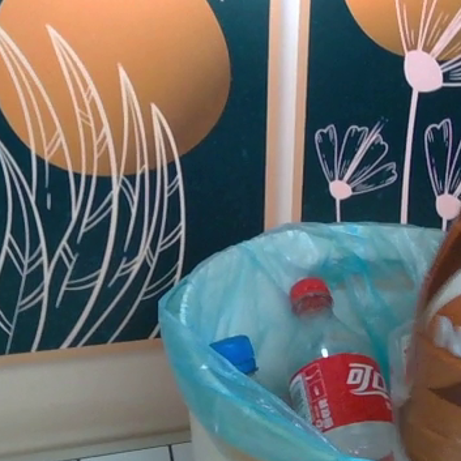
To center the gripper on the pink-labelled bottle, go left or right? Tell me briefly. My answer: right.
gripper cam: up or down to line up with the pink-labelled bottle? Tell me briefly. Down, in the image.
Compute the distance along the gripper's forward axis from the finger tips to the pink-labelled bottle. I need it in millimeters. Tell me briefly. About 159 mm along the axis.
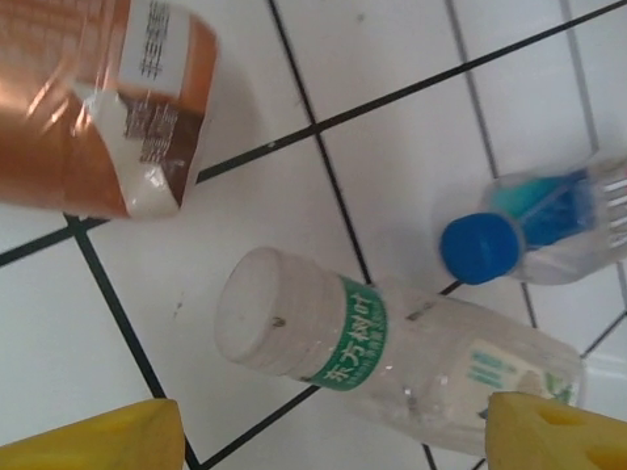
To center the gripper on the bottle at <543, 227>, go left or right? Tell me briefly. My answer: right.
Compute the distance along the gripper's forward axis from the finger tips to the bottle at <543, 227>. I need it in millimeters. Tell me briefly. About 145 mm along the axis.
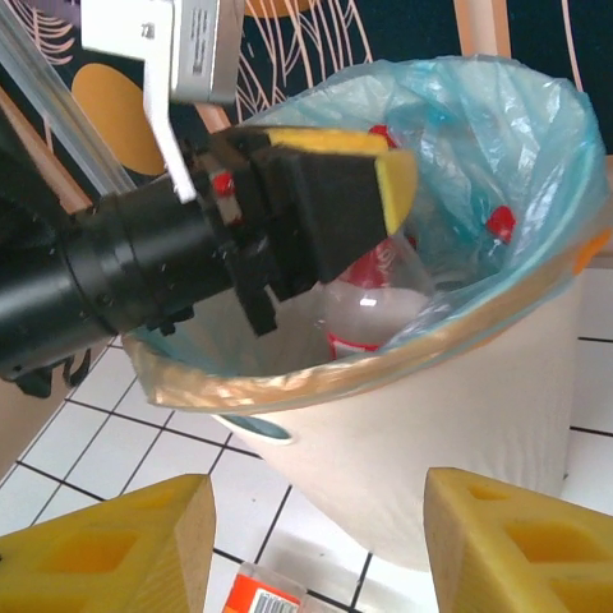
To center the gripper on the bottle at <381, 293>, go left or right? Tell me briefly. My answer: right.
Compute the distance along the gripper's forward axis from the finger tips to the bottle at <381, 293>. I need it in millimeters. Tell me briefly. About 179 mm along the axis.
